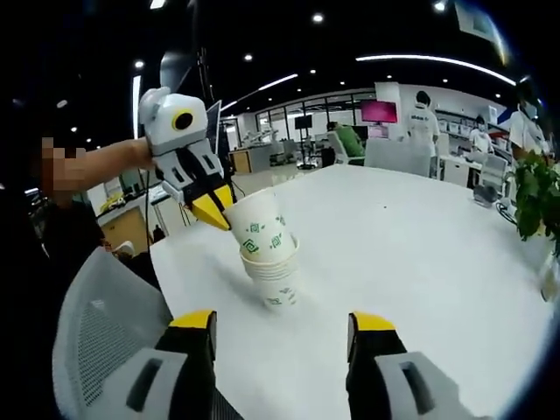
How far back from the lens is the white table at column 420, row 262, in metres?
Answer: 0.284m.
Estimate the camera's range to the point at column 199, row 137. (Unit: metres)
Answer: 0.209m.
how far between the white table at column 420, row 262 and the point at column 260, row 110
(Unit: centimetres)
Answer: 643.7cm.
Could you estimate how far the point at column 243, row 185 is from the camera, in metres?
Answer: 3.904m.
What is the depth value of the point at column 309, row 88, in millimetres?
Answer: 4453mm.
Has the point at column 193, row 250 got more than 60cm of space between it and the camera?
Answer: No.
